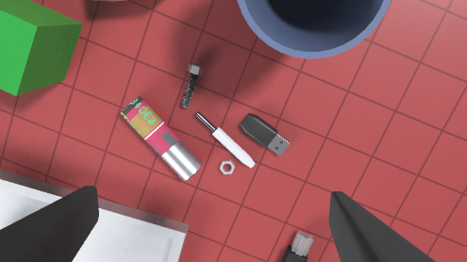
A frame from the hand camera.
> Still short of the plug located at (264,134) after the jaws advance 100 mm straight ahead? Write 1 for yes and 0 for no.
1
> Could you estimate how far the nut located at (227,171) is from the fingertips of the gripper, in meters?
0.204 m
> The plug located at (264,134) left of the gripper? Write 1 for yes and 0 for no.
0
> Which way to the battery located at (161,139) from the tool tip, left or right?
left
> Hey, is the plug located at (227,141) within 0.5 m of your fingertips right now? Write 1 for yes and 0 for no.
1
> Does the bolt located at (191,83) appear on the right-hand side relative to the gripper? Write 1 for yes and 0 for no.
0
